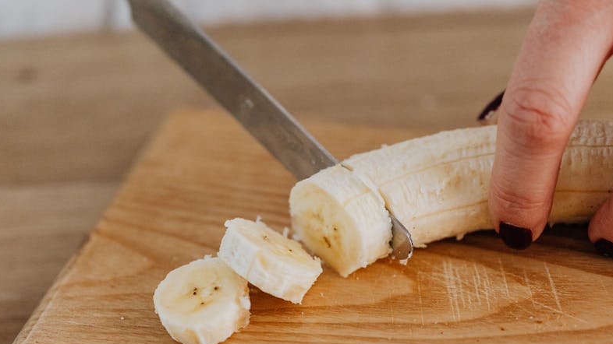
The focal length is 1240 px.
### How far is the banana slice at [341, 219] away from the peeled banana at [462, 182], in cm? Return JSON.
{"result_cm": 4.1}

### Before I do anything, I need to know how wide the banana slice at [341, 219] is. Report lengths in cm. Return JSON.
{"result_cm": 3.2}

